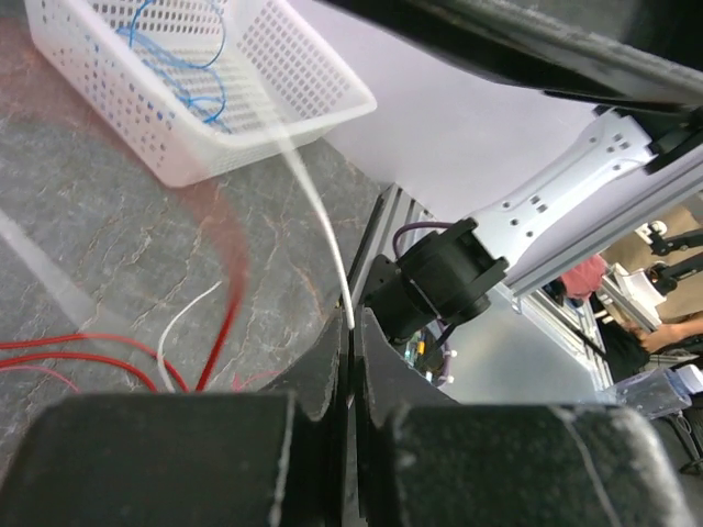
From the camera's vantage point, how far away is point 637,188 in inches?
24.68

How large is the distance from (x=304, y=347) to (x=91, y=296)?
179 mm

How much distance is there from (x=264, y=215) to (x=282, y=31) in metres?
0.295

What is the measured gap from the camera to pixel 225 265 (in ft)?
1.299

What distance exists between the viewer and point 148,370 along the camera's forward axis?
0.297 metres

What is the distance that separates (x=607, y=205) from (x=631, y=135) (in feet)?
0.941

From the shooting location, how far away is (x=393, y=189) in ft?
2.328

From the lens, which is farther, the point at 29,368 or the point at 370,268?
the point at 370,268

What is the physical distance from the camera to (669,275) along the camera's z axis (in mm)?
1195

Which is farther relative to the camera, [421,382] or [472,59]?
[472,59]

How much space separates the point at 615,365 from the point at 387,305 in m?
1.086

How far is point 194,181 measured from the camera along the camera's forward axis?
16.06 inches

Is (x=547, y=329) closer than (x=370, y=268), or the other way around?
(x=370, y=268)

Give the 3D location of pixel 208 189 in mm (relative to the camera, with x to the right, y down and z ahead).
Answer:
(-153, -77, 437)

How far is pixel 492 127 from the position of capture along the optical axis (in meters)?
0.631

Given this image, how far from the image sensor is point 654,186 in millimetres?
619

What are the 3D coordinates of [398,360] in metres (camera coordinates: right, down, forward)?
(0.009, 0.021, 0.095)
